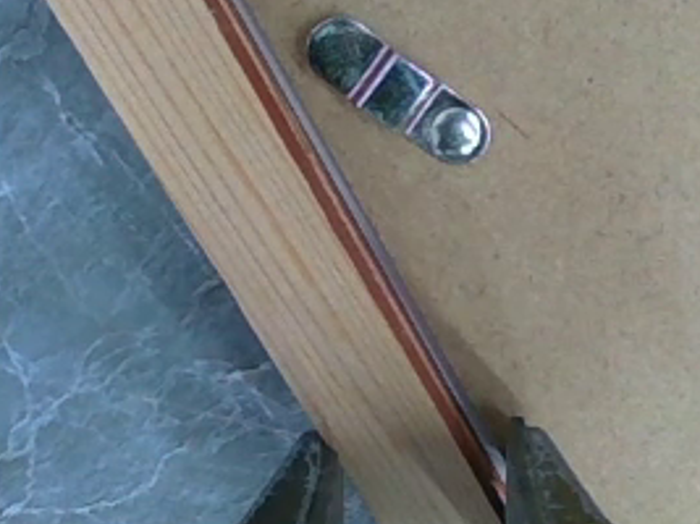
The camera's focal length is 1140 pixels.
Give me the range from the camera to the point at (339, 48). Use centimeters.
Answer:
It's 13.6 cm away.
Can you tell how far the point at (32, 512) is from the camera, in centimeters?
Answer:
I'd say 16.7 cm.
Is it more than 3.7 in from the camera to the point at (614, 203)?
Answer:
yep
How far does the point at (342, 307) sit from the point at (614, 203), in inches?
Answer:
Just about 1.5 in.
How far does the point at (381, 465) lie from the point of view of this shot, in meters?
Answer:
Close to 0.145 m.
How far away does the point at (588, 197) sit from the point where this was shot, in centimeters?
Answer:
Its depth is about 14.4 cm.
